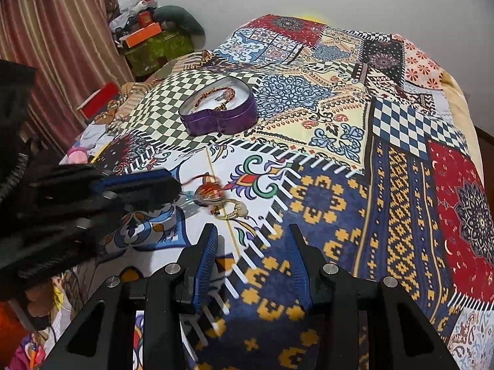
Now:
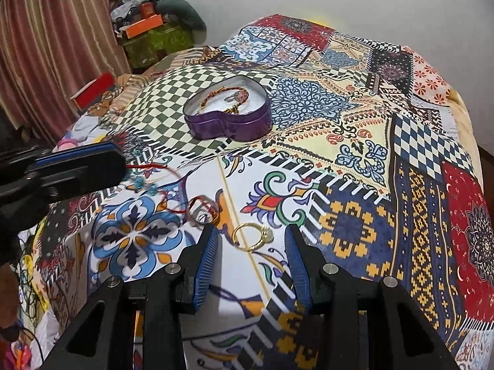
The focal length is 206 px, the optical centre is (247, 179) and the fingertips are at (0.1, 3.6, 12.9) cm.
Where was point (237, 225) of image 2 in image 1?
[219, 200]
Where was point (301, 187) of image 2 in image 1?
[276, 166]
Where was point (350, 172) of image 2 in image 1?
[322, 151]
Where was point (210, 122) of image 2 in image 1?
[202, 120]
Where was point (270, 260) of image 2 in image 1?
[245, 226]
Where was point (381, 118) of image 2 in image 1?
[359, 103]
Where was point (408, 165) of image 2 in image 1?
[388, 144]
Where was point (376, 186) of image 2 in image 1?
[350, 163]
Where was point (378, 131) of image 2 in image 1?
[355, 115]
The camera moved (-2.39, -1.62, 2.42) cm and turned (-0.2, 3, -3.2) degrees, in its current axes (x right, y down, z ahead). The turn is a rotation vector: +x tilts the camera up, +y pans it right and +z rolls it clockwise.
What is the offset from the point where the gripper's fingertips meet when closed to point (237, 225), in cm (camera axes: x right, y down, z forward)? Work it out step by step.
Same point in image 1: (219, 200)
Lens distortion: small
Without the rotation = (219, 200) rotated by (0.2, -3, 3.2) degrees = (207, 198)
Parallax in x = 207 − 237 = -30 px
Pixels from centre = 207 − 247 = -40 px
Depth = (focal length × move right − pixels from centre × move ahead) / parallax = (206 × (-2.39) − (-40) × 2.42) / (-30) = (-492.34 − (-96.8)) / (-30) = -395.54 / (-30) = 13.2 cm
Right of the camera = (x − centre x) × depth / focal length = (237 − 247) × 13.2 / 206 = -0.6 cm
Down from the camera = (y − centre y) × depth / focal length = (225 − 179) × 13.2 / 206 = 2.9 cm
Offset = (right, down, depth) − fingertips = (-0.6, 2.9, 13.2) − (0.1, 3.6, 12.9) = (-0.7, -0.7, 0.3) cm
Between the fingers? yes
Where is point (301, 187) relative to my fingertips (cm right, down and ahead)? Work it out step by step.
Same point in image 1: (276, 166)
Lens distortion: small
Without the rotation = (276, 166) rotated by (0.2, -3, 3.2) degrees = (266, 167)
Parallax in x = 266 − 301 = -35 px
Pixels from centre = 266 − 247 = 19 px
Depth = (focal length × move right − pixels from centre × move ahead) / parallax = (206 × (-2.39) − 19 × 2.42) / (-35) = (-492.34 − 45.98) / (-35) = -538.32 / (-35) = 15.4 cm
Right of the camera = (x − centre x) × depth / focal length = (301 − 247) × 15.4 / 206 = 4.0 cm
Down from the camera = (y − centre y) × depth / focal length = (187 − 179) × 15.4 / 206 = 0.6 cm
Offset = (right, down, depth) − fingertips = (4.0, 0.6, 15.4) − (0.1, 3.6, 12.9) = (3.9, -3.0, 2.5) cm
Between the fingers? no
